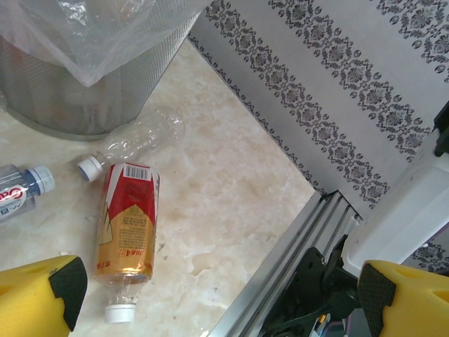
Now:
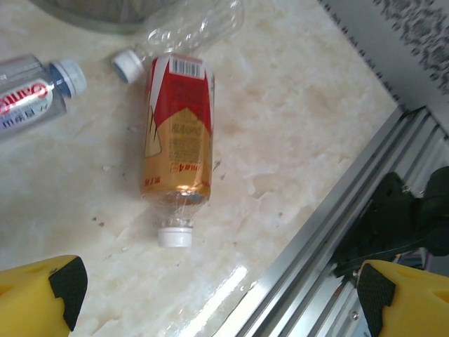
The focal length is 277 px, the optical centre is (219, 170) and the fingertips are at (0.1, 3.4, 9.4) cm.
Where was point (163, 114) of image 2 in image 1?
[115, 210]
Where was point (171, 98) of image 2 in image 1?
[123, 197]
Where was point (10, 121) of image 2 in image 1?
out of view
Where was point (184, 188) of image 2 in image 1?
[129, 270]
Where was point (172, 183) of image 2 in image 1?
[119, 266]
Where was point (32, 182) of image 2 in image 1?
out of view
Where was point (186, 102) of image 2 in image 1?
[135, 199]
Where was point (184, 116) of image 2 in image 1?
[133, 211]
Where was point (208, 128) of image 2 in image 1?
[152, 220]
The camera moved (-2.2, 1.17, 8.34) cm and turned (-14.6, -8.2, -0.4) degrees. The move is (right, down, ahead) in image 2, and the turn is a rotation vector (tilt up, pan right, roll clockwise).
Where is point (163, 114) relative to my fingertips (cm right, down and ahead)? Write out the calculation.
In image 1: (115, 210)
Lens distortion: small
Without the rotation = (115, 210) rotated by (14.6, 8.2, 0.4) degrees = (159, 138)
Shift in y = 138 - 114 = 24 px
Pixels from centre = 138 - 170 = -32 px
Depth = (focal length * move down - pixels from centre * move ahead) / shift = (277 * 1.17 - (-32) * 8.34) / 24 = (324.09 - (-266.88)) / 24 = 590.97 / 24 = 24.6 cm
Right of the camera = (x - centre x) * depth / focal length = (163 - 219) * 24.6 / 277 = -5.0 cm
Down from the camera = (y - centre y) * depth / focal length = (114 - 170) * 24.6 / 277 = -5.0 cm
Offset = (right, down, depth) - fingertips = (-5.0, -5.0, 24.6) - (0.1, 3.4, 9.4) = (-5.1, -8.4, 15.2) cm
Between the fingers? no
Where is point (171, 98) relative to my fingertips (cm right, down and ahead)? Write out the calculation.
In image 1: (123, 197)
Lens distortion: small
Without the rotation = (123, 197) rotated by (14.6, 8.2, 0.4) degrees = (165, 126)
Shift in y = 126 - 98 = 28 px
Pixels from centre = 126 - 170 = -44 px
Depth = (focal length * move down - pixels from centre * move ahead) / shift = (277 * 1.17 - (-44) * 8.34) / 28 = (324.09 - (-366.96)) / 28 = 691.05 / 28 = 24.7 cm
Right of the camera = (x - centre x) * depth / focal length = (171 - 219) * 24.7 / 277 = -4.3 cm
Down from the camera = (y - centre y) * depth / focal length = (98 - 170) * 24.7 / 277 = -6.4 cm
Offset = (right, down, depth) - fingertips = (-4.3, -6.4, 24.7) - (0.1, 3.4, 9.4) = (-4.4, -9.8, 15.3) cm
Between the fingers? no
